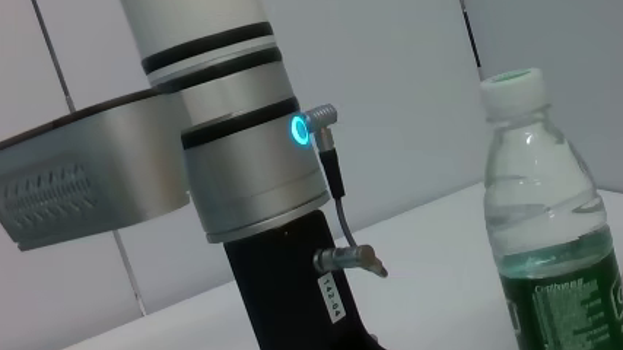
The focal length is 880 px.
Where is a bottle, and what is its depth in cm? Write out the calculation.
Pixel: (544, 207)
Endpoints: (496, 262), (610, 236)
Size in pixels = sqrt((610 - 496)^2 + (262 - 236)^2) = 117 px
Real size ≈ 5.7 cm
Depth = focal length * real size / size in pixels = 880 * 5.7 / 117 = 42.9 cm
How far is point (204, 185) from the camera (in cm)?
36.5
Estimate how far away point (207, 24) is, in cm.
35.9
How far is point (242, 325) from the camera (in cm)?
72.1
